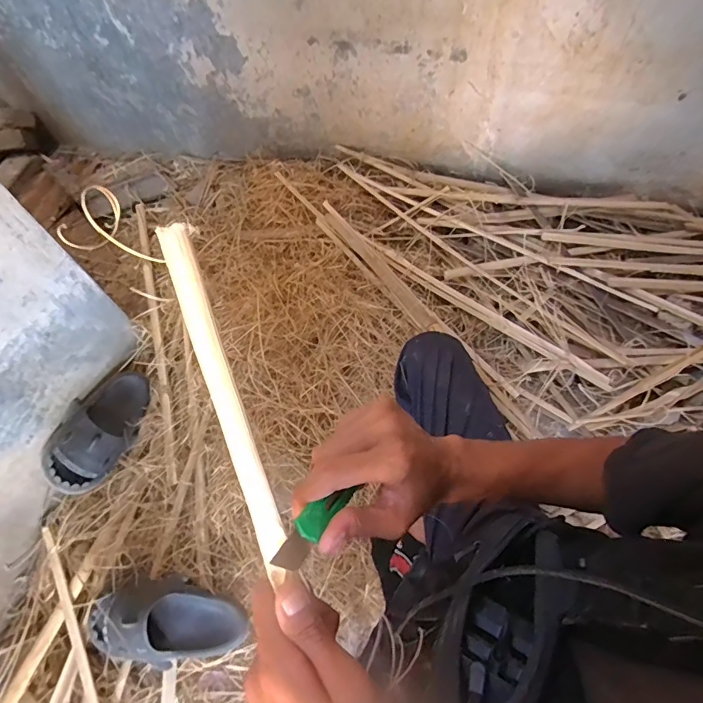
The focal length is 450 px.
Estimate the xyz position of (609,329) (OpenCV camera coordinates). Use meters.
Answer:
(0.609, -0.052, 1.056)

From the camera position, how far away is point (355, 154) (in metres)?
1.267

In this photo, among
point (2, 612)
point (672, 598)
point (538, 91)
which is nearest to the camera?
point (672, 598)

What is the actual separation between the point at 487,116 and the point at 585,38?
0.791ft

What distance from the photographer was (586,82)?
0.994m

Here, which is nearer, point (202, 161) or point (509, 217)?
point (509, 217)

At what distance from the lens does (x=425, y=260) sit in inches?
45.05

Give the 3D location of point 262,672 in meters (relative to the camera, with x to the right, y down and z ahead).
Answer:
(-0.050, 0.180, 0.251)

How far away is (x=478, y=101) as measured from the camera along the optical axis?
106.3 cm

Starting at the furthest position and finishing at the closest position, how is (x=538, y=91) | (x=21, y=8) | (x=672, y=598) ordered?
(x=21, y=8), (x=538, y=91), (x=672, y=598)

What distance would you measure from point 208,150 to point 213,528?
3.797 feet

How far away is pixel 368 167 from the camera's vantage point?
126.9 centimetres

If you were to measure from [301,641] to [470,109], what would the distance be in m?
1.173

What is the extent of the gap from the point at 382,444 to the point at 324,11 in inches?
42.87

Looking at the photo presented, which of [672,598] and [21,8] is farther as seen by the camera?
[21,8]

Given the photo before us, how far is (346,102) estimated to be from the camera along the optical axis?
46.14 inches

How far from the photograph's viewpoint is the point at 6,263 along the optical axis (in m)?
0.757

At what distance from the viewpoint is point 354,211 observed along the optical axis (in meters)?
1.199

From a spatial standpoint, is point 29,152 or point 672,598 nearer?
point 672,598

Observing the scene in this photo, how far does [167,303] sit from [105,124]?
0.779 metres

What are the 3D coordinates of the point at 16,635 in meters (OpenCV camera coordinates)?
(-0.658, 0.557, 0.877)

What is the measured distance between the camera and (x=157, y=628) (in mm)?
822

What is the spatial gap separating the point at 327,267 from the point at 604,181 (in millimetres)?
787
